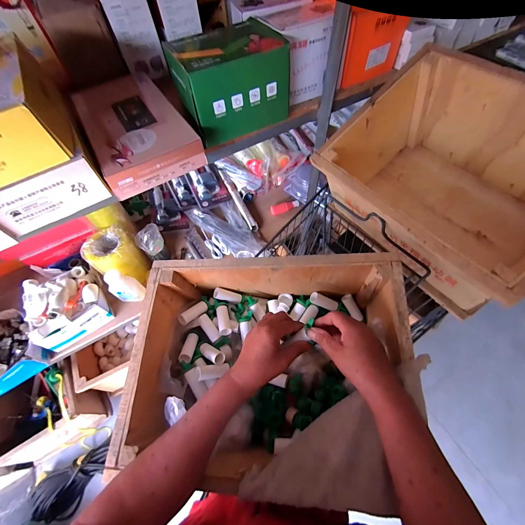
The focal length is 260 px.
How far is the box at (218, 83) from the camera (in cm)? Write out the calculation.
Edge pixels: (173, 81), (290, 50)
True size ≈ 24.9 cm
Size in pixels = √((290 - 173)² + (81 - 50)²) = 121 px
Distance = focal length × true size / size in pixels = 260 × 24.9 / 121 = 53.5 cm
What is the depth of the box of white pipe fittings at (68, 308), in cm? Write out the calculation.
Edge pixels: (24, 321), (106, 298)
True size ≈ 26.9 cm
Size in pixels = √((106 - 24)² + (321 - 298)²) = 85 px
Distance = focal length × true size / size in pixels = 260 × 26.9 / 85 = 82.3 cm
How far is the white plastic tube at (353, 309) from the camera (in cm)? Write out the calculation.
Edge pixels: (345, 294), (359, 321)
True size ≈ 6.1 cm
Size in pixels = √((359 - 345)² + (321 - 294)²) = 30 px
Distance = focal length × true size / size in pixels = 260 × 6.1 / 30 = 52.9 cm
